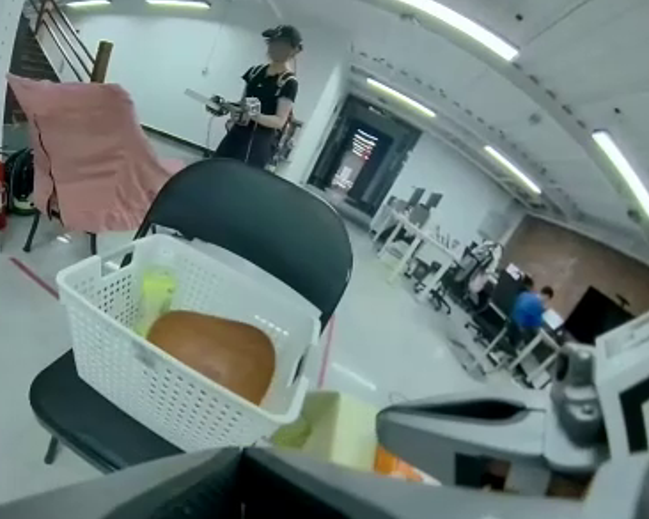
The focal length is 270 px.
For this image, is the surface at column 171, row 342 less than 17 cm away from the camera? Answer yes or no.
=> no
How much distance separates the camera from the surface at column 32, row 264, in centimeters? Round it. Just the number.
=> 78
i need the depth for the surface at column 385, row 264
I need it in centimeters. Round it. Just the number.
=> 435
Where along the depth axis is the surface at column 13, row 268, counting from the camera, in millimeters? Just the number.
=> 696
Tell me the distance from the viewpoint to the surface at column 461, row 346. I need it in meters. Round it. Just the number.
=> 3.10
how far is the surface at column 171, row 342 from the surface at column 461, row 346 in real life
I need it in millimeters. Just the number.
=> 3421
